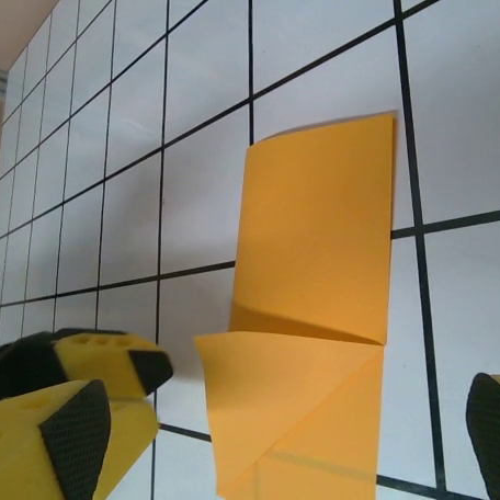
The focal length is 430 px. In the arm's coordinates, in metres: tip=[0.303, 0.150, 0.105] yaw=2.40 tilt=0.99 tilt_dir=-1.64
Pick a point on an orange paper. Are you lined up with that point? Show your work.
Orange paper: pixel (294, 371)
Spot straight below the gripper: (463, 378)
Gap right in the image ~ -0.083 m
Gap up in the image ~ 0.001 m
Image right, in the arm's axes = (cos(yaw), sin(yaw)) = (cos(2.40), sin(2.40)) = (-0.737, 0.675)
Image up, in the arm's axes = (-sin(yaw), cos(yaw)) = (-0.675, -0.737)
Move = gap right * image right + gap up * image up = -0.083 * (-0.737, 0.675) + 0.001 * (-0.675, -0.737) = (0.060, -0.057) m
New position = tip + move = (0.303, 0.150) + (0.060, -0.057) = (0.363, 0.093) m
Length of the move = sqrt(0.060**2 + (-0.057)**2) = 0.083 m
Lined up (within 0.02 m)? 0.083 >= 0.02, so no
